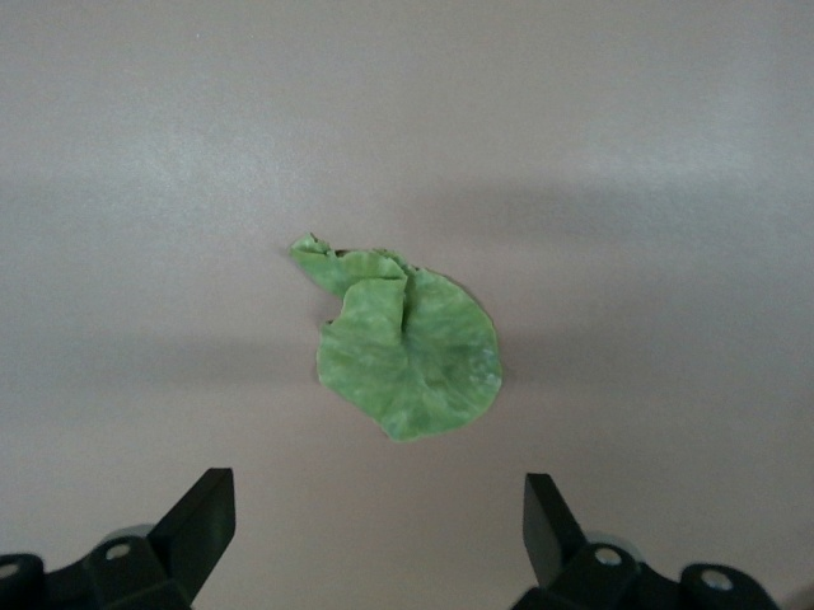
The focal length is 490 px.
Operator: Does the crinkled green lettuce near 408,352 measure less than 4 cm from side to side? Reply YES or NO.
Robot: NO.
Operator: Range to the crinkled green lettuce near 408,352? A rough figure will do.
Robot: 0.30 m.
